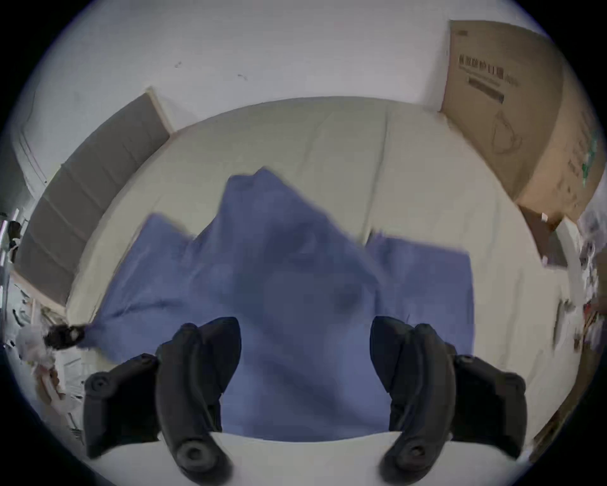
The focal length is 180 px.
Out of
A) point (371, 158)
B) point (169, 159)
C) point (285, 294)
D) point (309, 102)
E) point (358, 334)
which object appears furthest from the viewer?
point (309, 102)

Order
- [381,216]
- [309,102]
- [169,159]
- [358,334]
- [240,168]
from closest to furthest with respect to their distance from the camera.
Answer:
[358,334], [381,216], [240,168], [169,159], [309,102]

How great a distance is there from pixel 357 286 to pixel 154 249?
0.362m

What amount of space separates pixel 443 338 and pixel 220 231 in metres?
0.342

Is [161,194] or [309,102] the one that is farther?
[309,102]

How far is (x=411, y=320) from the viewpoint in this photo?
0.166 m

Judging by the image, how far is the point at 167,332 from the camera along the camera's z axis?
18.8 centimetres

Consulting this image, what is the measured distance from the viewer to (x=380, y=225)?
0.233 meters

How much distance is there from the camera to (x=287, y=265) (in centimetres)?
22.1

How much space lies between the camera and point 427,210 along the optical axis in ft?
0.775

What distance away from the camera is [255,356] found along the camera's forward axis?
0.168m

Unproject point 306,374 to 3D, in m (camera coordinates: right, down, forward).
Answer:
(0.003, 0.135, 0.153)

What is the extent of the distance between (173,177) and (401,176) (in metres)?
0.575

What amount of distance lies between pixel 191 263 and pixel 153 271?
0.097 m

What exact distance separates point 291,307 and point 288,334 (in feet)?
0.102

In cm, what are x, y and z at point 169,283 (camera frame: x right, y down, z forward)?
(-21.3, 6.3, 22.9)

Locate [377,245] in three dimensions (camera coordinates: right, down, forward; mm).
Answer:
(95, 2, 219)

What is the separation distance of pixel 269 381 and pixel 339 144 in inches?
17.11

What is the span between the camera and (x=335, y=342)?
16.7cm

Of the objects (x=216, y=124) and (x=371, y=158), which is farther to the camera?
(x=216, y=124)

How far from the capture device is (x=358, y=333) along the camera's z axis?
169 mm

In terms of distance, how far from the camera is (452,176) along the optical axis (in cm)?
27.2

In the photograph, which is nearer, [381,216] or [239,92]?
[381,216]
